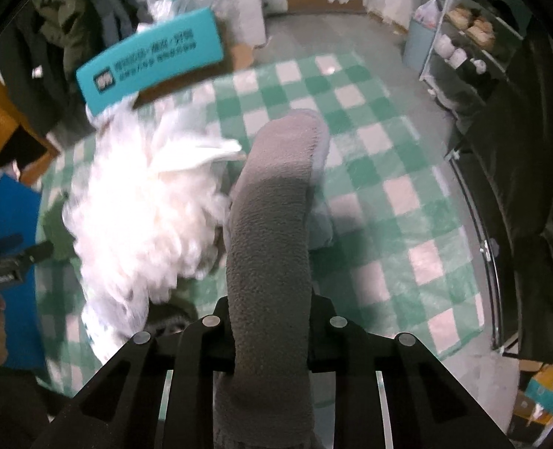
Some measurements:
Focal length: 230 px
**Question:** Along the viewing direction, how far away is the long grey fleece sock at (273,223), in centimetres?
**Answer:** Around 8.9 cm.

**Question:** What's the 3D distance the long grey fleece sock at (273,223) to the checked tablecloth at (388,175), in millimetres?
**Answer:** It comes to 173 mm.

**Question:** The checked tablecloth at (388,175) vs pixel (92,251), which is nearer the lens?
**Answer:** Pixel (92,251) is closer to the camera.

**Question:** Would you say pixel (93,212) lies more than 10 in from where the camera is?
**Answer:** No.

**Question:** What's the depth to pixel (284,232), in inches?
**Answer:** I'd say 3.4 in.

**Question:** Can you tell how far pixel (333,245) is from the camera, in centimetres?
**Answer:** About 20.3 cm.

